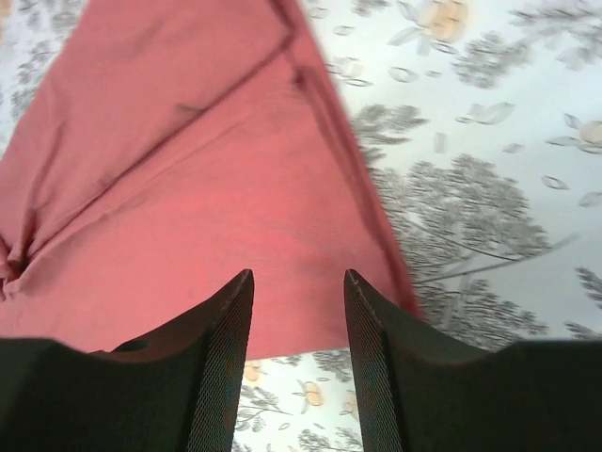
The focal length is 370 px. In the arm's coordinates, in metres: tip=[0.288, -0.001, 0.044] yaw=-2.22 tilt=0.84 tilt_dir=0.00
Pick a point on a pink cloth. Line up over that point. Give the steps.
Pink cloth: pixel (182, 154)
Where the gripper would land: (342, 254)
Gap right in the picture ≈ -0.111 m
Gap up in the picture ≈ 0.045 m
Picture right, in the arm's axes = (cos(yaw), sin(yaw)) = (cos(-2.22), sin(-2.22)) = (-0.605, -0.797)
Picture up, in the arm's axes = (-sin(yaw), cos(yaw)) = (0.797, -0.605)
Move = gap right × picture right + gap up × picture up = -0.111 × (-0.605, -0.797) + 0.045 × (0.797, -0.605) = (0.103, 0.061) m
New position = tip + move = (0.288, -0.001) + (0.103, 0.061) = (0.391, 0.060) m
Distance to move = √(0.103² + 0.061²) = 0.120 m
Lined up to begin with (within 0.02 m)? 0.120 ≥ 0.02, so no
